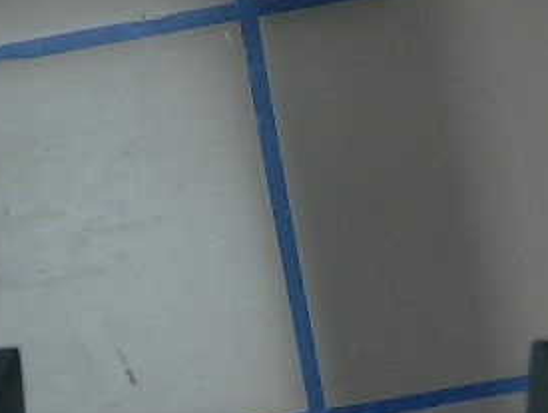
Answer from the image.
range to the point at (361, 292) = 20.9 inches.
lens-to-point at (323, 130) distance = 20.0 inches.
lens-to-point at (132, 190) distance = 20.1 inches.
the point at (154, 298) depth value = 20.7 inches.
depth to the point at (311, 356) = 21.3 inches.
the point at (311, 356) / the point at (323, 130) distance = 5.1 inches.
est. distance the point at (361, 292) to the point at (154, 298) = 4.6 inches.
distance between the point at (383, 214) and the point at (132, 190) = 5.5 inches.
